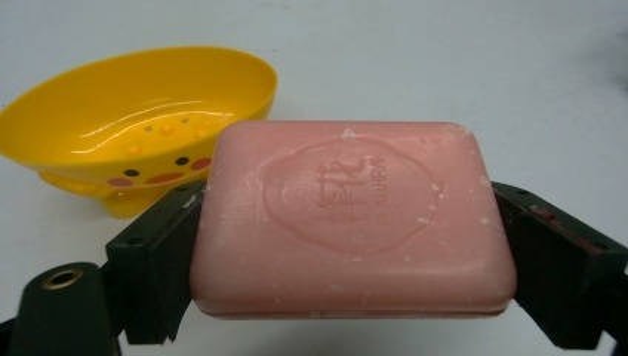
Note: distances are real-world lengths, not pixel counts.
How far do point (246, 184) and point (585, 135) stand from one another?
0.25 metres

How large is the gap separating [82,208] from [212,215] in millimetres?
142

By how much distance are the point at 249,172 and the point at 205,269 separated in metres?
0.03

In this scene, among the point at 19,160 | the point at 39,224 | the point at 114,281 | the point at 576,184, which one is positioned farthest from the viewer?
the point at 576,184

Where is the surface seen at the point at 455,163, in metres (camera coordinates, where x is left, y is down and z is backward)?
(-0.037, -0.004, -0.083)

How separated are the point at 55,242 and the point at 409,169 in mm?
180

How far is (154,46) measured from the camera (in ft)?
0.87

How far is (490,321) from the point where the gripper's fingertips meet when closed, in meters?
0.10

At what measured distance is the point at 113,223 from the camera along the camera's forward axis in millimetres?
170

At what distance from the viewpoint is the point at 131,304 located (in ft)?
0.21

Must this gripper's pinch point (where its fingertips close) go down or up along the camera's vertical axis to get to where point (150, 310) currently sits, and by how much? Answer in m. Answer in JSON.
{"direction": "down", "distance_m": 0.020}

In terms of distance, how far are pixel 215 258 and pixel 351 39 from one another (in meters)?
0.26

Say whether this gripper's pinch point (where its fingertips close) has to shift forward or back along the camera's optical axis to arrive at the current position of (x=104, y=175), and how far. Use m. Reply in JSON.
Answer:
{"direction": "forward", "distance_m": 0.020}

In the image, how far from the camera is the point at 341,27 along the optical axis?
28.8 cm

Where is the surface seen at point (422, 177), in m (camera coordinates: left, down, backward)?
(-0.028, 0.000, -0.081)

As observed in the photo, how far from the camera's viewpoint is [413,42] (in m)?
0.28

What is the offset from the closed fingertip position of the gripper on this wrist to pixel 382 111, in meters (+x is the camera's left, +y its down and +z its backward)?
(-0.039, -0.053, -0.115)

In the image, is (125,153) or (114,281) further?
(125,153)

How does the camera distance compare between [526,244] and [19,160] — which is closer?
[526,244]

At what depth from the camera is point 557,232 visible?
66 mm

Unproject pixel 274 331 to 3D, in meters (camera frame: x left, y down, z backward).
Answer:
(0.017, 0.069, -0.144)

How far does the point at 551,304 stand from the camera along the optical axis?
68 millimetres

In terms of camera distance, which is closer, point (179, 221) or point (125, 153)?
point (179, 221)

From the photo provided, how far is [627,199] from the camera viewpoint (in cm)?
19.1

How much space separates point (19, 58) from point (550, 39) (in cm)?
44.6

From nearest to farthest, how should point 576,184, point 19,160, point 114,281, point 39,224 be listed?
1. point 114,281
2. point 19,160
3. point 39,224
4. point 576,184

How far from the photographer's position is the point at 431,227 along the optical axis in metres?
0.07
